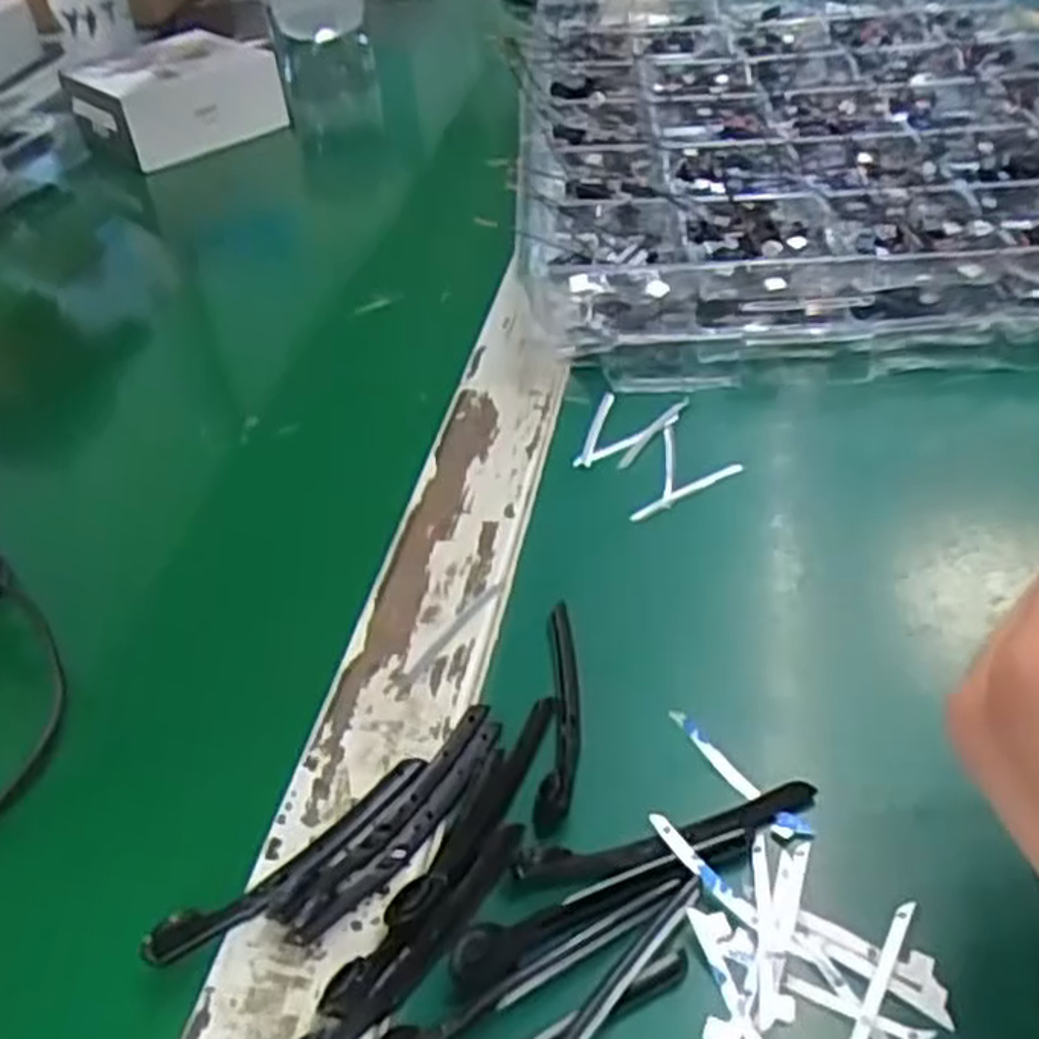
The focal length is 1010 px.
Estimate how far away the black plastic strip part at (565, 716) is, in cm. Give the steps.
Edges: (566, 604), (548, 839)
Actual size ≈ 6.2 cm
Apparent size = √((566 − 548)² + (839 − 604)²) = 236 px
Distance from the camera = focal length × actual size ÷ apparent size = 1010 × 6.2 ÷ 236 = 26.5 cm
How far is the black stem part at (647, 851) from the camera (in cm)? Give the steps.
Edges: (514, 876), (815, 801)
Actual size ≈ 7.1 cm
Apparent size = √((815 − 514)² + (876 − 801)²) = 310 px
Distance from the camera = focal length × actual size ÷ apparent size = 1010 × 7.1 ÷ 310 = 23.1 cm
